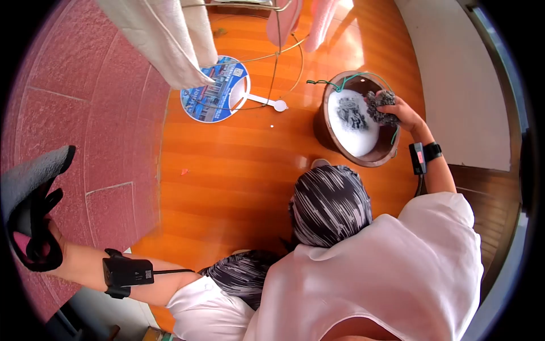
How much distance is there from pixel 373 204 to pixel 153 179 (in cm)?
86.2

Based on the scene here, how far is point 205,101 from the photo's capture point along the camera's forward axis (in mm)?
557

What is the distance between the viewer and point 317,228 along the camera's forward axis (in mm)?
223

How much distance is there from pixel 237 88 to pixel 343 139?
15.46 inches

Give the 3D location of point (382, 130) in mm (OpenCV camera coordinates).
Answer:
(384, -138, 480)

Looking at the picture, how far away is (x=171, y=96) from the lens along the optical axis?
62.3 centimetres

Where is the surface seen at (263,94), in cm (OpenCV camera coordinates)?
(-1.2, -27.4, 57.1)

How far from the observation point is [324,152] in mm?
636

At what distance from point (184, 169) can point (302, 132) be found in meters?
0.45

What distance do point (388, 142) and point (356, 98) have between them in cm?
17.5

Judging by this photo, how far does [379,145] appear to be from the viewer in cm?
46.9

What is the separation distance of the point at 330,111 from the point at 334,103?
0.105ft

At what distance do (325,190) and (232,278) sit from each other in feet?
0.77

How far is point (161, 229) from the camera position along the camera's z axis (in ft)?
1.90

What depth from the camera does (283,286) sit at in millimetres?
237

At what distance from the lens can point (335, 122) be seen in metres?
0.48

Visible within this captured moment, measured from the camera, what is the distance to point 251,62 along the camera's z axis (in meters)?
0.56

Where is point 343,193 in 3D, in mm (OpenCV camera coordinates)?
(101, 29, 217)
